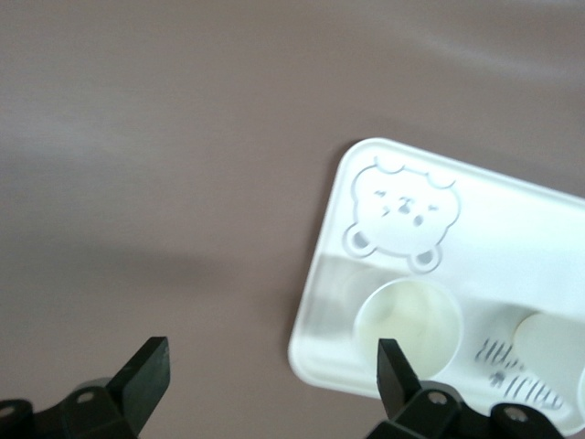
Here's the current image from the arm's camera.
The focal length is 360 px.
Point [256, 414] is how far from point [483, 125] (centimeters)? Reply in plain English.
About 33.2 cm apart.
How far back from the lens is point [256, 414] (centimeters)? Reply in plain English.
It's about 31.8 cm away.
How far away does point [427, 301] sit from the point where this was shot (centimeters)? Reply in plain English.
Roughly 32.1 cm from the viewpoint.
